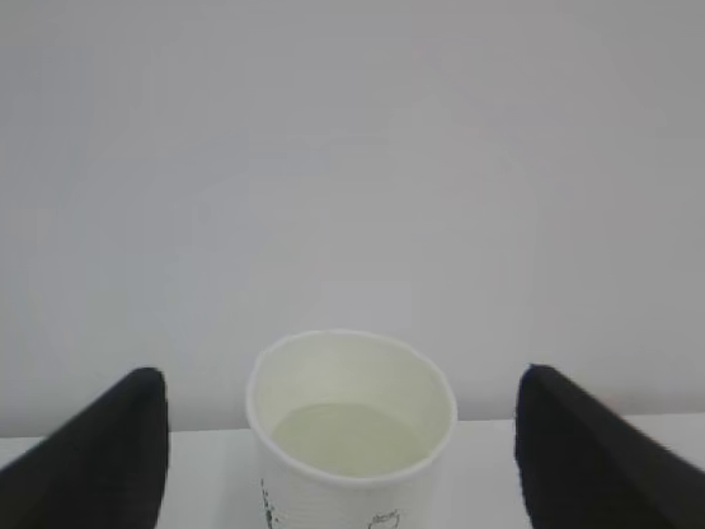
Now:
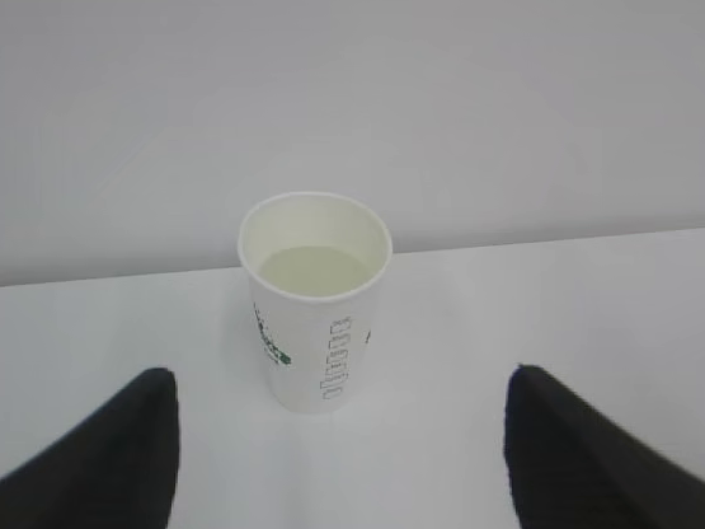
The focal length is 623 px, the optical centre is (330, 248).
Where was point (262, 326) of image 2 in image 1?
[270, 515]
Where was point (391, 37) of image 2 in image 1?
[448, 160]
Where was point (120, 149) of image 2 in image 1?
[122, 276]
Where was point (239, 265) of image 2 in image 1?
[247, 425]
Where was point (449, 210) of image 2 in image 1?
[510, 372]
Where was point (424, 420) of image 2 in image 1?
out of view
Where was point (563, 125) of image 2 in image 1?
[651, 275]
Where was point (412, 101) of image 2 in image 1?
[470, 236]
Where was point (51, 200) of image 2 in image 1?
[35, 334]
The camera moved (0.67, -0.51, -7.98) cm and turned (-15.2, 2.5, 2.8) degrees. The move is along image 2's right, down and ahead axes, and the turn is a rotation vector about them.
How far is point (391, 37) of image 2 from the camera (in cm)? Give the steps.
In image 1: (448, 160)
Lens distortion: small
With the camera's turn undone = (448, 160) rotated by (15.2, -2.5, -2.8) degrees = (419, -24)
Parallax in y = -24 - 37 = -61 px
Pixels from centre = -24 - 248 = -272 px
Depth = (focal length × move down - pixels from centre × move ahead) / parallax = (623 × (-0.51) - (-272) × (-7.98)) / (-61) = (-317.73 - 2170.56) / (-61) = -2488.29 / (-61) = 40.8 cm
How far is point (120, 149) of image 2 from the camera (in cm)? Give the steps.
In image 1: (122, 276)
Lens distortion: small
With the camera's turn undone = (122, 276) rotated by (15.2, -2.5, -2.8) degrees = (84, 119)
Parallax in x = 84 - 120 = -36 px
Pixels from centre = 84 - 330 = -246 px
Depth = (focal length × move right - pixels from centre × move ahead) / parallax = (623 × 0.67 - (-246) × (-7.98)) / (-36) = (417.41 - 1963.08) / (-36) = -1545.67 / (-36) = 42.9 cm
